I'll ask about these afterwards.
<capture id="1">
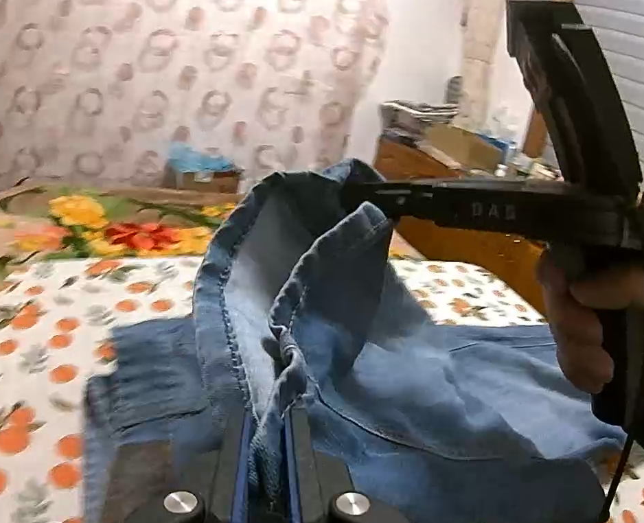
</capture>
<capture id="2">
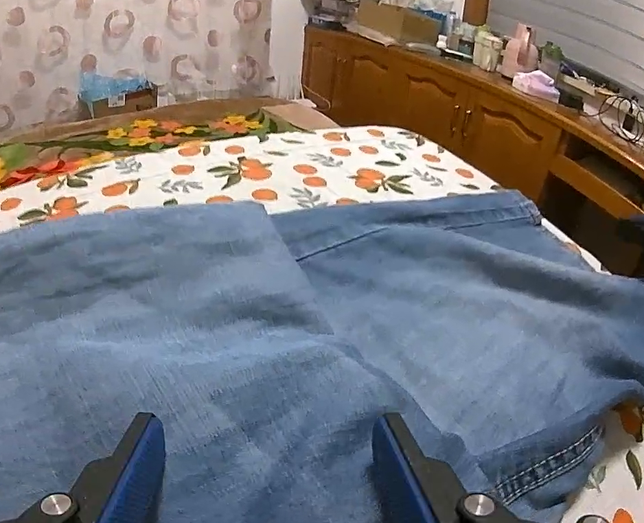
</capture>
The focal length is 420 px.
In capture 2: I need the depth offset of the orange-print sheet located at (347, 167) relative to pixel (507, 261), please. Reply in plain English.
The extra depth of the orange-print sheet located at (347, 167) over pixel (507, 261) is 0.11 m.
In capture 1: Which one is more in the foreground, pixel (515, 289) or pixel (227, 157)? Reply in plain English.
When pixel (515, 289) and pixel (227, 157) are compared by distance to the camera, the closer is pixel (515, 289).
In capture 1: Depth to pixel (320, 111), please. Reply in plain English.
The distance between the lens and pixel (320, 111) is 2.20 m.
